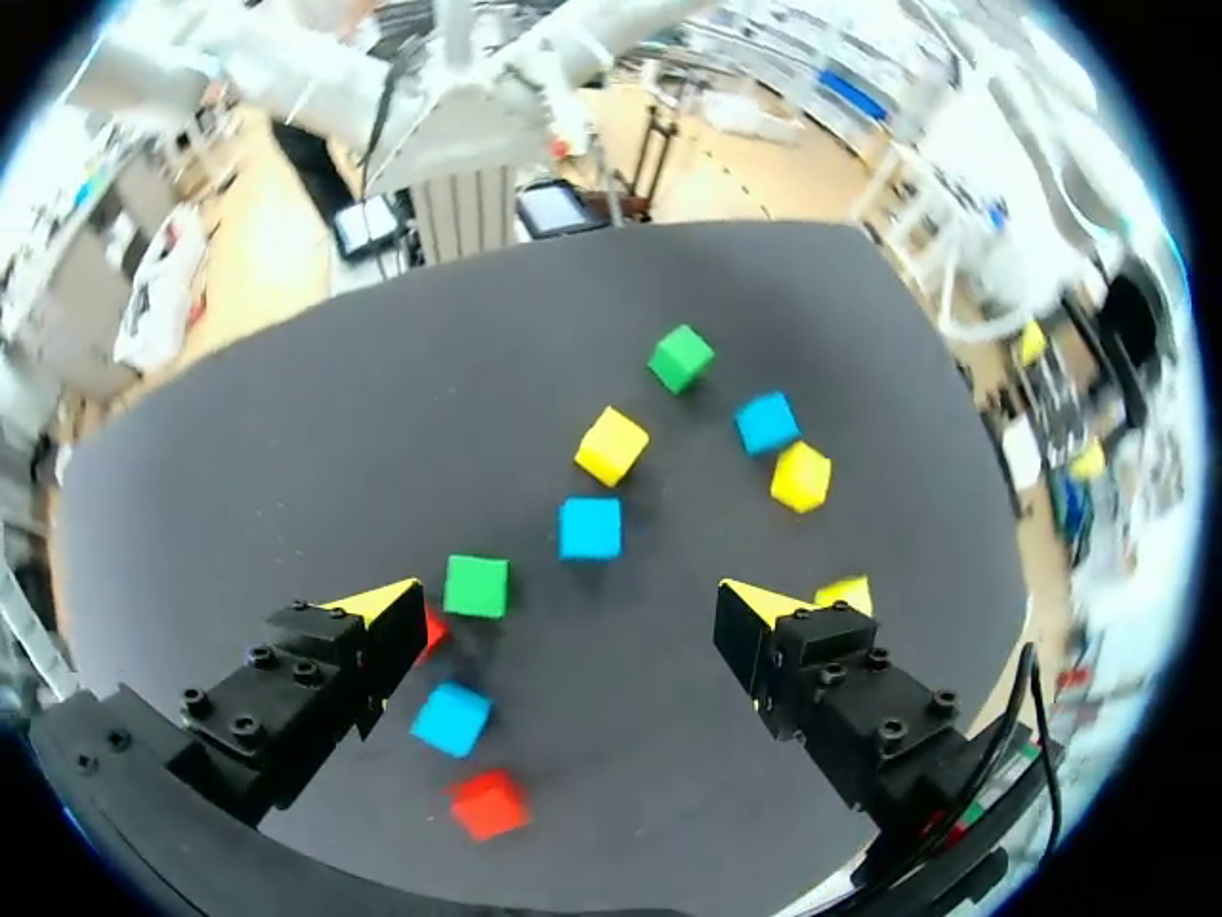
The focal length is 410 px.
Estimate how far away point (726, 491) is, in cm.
26.5
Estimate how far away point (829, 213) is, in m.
1.85
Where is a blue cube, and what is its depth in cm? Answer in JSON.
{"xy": [451, 717], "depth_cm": 16.5}
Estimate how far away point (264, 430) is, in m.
0.23
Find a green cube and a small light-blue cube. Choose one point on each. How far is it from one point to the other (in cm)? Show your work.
Green cube: pixel (680, 354), depth ≈ 26.3 cm
Small light-blue cube: pixel (766, 421), depth ≈ 25.7 cm
Offset in the image plane ≈ 7.5 cm
Depth offset = 26.3 − 25.7 = 0.6 cm
Distance = √(offset in the image plane² + depth offset²) = √(7.5² + 0.6²) = 7.5 cm
